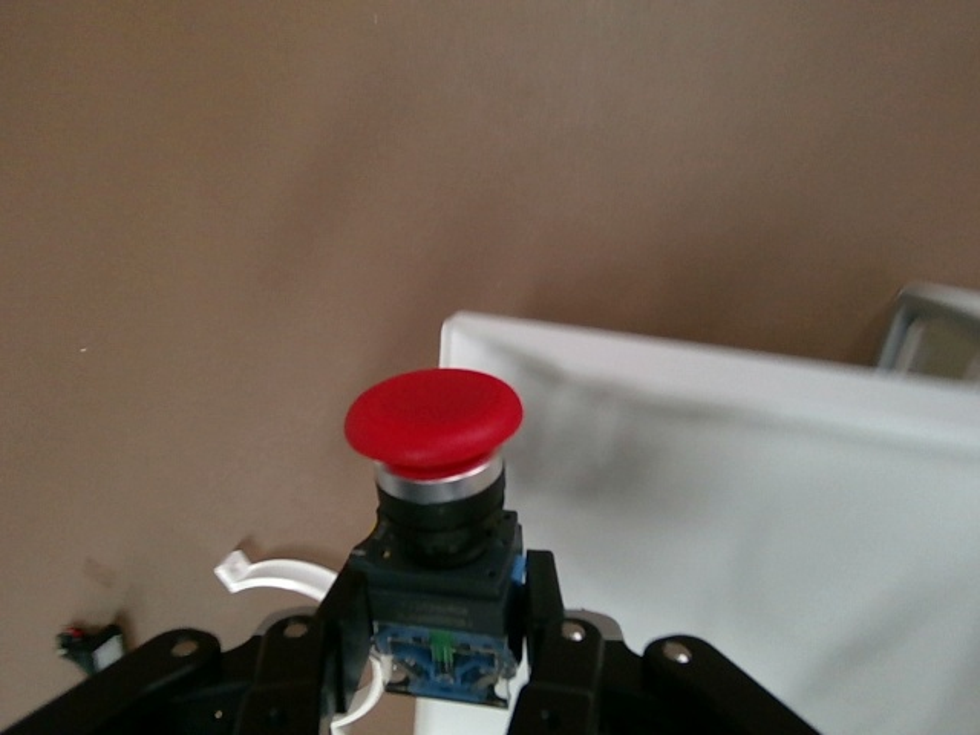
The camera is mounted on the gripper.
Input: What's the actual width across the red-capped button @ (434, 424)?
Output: Looks like 37 mm.
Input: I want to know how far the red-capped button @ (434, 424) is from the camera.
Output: The depth is 123 mm.
